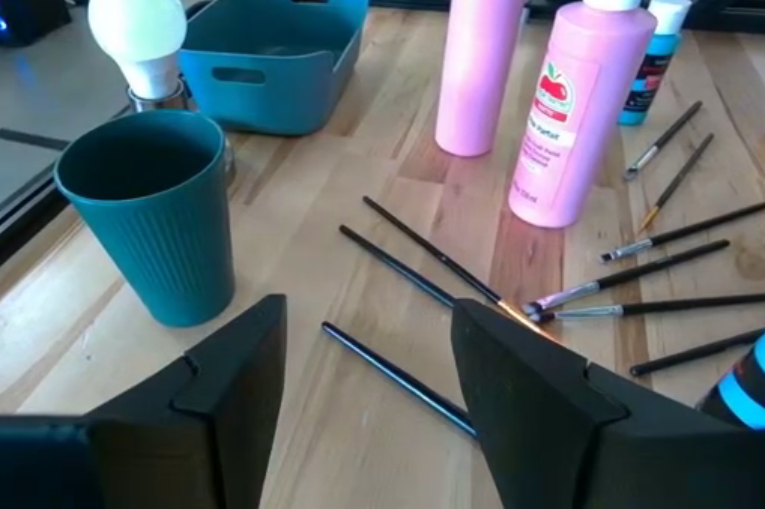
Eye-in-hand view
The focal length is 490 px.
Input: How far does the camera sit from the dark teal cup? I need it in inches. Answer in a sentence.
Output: From where the picture was taken, the dark teal cup is about 10.9 inches away.
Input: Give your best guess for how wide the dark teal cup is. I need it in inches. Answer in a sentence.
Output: The true width of the dark teal cup is 2.8 inches.
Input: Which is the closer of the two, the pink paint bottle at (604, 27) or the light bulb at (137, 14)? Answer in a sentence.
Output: Between the light bulb at (137, 14) and the pink paint bottle at (604, 27), the nearer to the camera turns out to be the pink paint bottle.
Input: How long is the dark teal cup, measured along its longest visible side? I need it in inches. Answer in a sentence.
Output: In real life, the dark teal cup is about 4.5 inches long.
